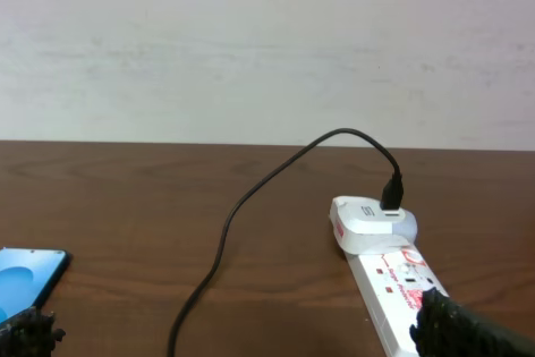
Along the approach direction, how far is the phone past the fingertips (inches)? Answer: 7.5 in
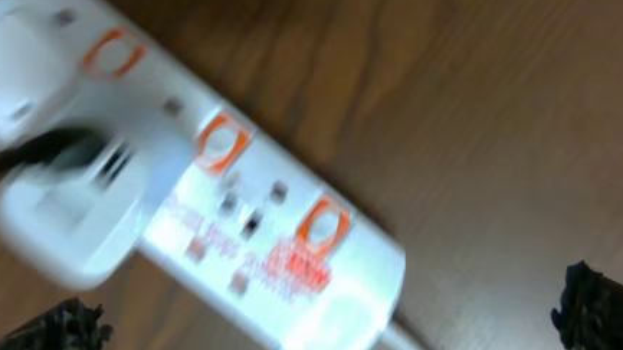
Along the approach direction, how far is the plug located at column 5, row 75 past the fingertips (inches)? Answer: 3.9 in
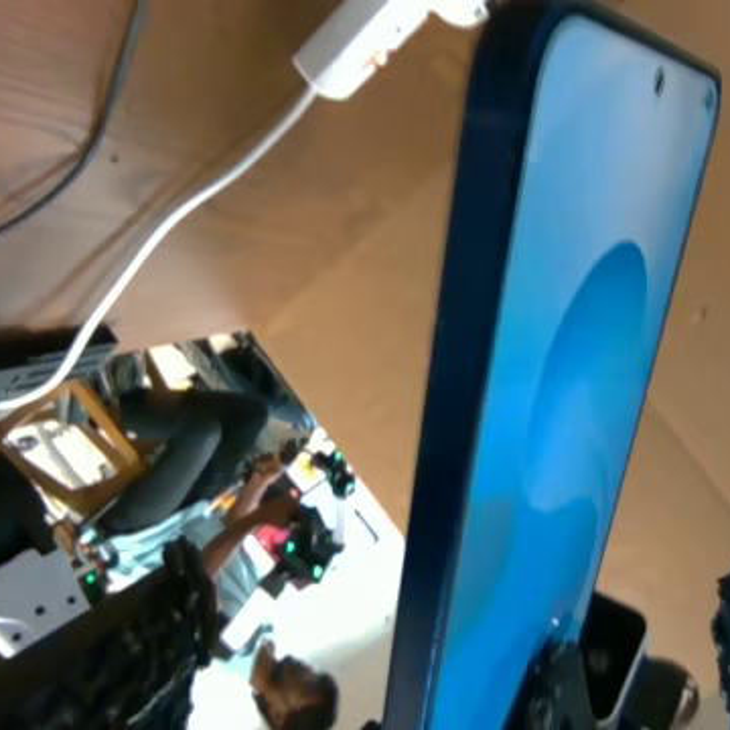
Along the approach direction, how far is the phone located at column 591, row 118 past the fingertips (inches)? Answer: 0.4 in
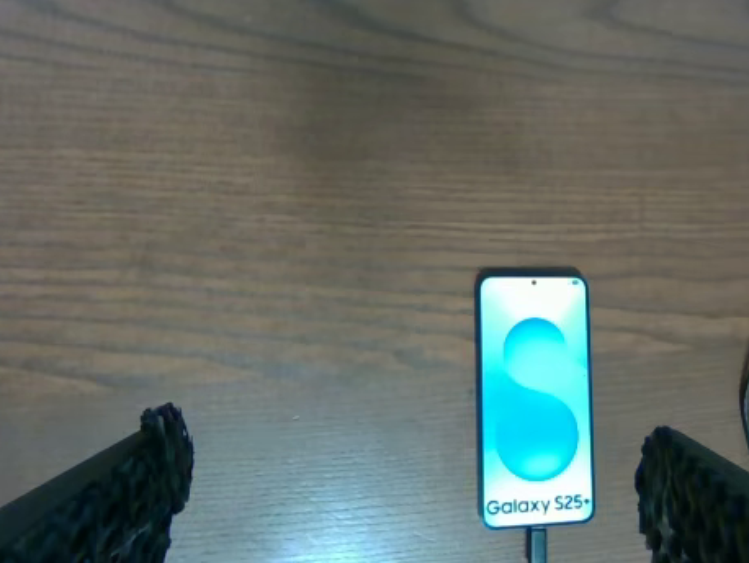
Along the approach direction, how far is the phone located at column 532, row 298 past the fingertips (inches)? Answer: 9.1 in
